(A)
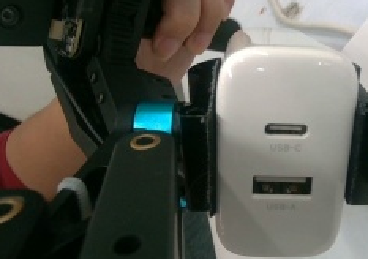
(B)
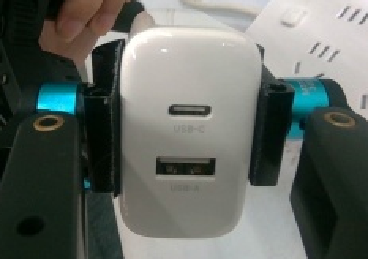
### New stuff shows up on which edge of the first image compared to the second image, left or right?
left

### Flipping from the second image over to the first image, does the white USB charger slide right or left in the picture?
right

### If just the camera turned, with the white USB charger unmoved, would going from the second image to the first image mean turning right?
no

